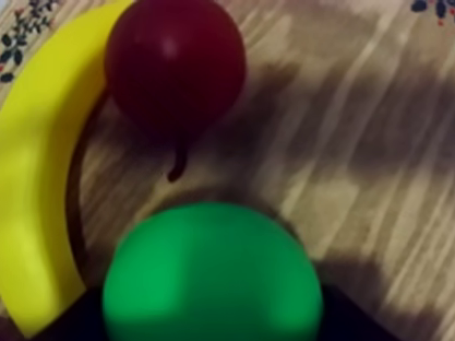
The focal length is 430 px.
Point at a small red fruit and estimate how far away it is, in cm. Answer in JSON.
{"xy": [175, 67], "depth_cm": 12.0}
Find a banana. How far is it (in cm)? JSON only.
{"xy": [24, 175], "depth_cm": 13.1}
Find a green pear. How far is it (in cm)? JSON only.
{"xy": [213, 302], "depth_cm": 10.2}
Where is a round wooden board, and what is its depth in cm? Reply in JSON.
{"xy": [394, 131], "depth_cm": 14.7}
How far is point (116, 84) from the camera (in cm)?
12.5
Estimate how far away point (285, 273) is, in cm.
10.7
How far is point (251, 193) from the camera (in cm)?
15.5
